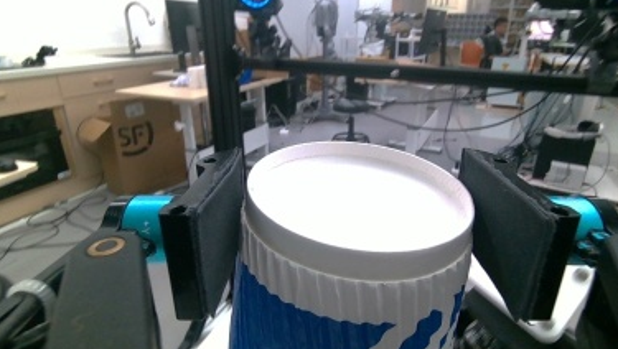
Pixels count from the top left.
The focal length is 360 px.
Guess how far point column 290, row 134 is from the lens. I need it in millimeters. Point column 290, row 134 sits about 3626 millimeters away.
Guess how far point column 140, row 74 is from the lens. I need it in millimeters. Point column 140, row 74 sits about 2628 millimeters away.
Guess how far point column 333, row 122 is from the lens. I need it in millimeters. Point column 333, row 122 sits about 4003 millimeters away.
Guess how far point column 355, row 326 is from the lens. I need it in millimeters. Point column 355, row 326 sits about 71 millimeters away.
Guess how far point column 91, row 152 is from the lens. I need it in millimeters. Point column 91, row 152 sits about 2416 millimeters away.
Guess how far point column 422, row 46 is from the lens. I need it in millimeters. Point column 422, row 46 sits about 2511 millimeters away.
